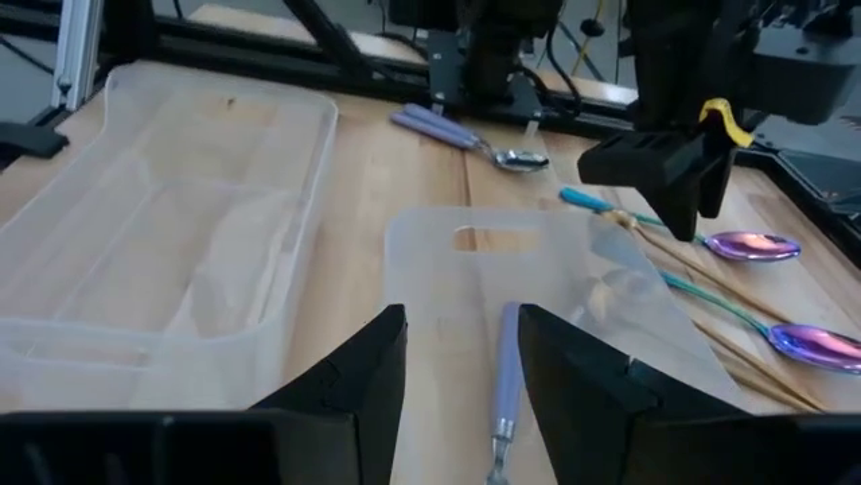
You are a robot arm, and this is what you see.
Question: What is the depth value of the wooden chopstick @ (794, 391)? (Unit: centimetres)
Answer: 30.4 cm

